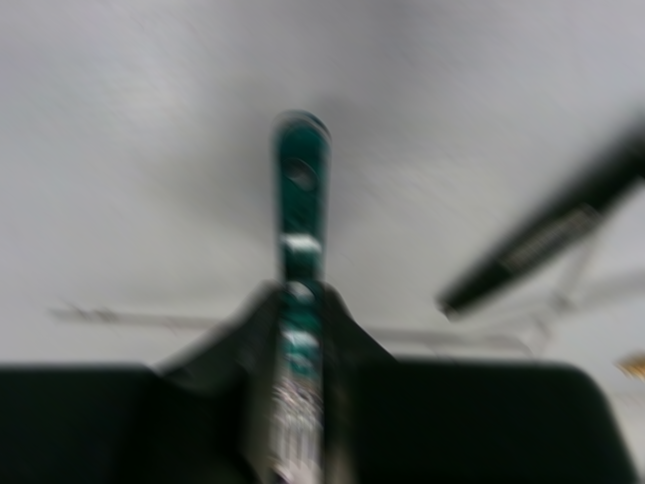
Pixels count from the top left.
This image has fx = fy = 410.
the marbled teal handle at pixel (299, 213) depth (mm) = 111
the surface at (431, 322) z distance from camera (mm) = 201
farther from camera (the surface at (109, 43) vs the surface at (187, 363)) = surface at (109, 43)
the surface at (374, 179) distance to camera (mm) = 137
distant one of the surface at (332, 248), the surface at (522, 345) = surface at (522, 345)
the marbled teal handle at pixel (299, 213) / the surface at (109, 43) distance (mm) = 63
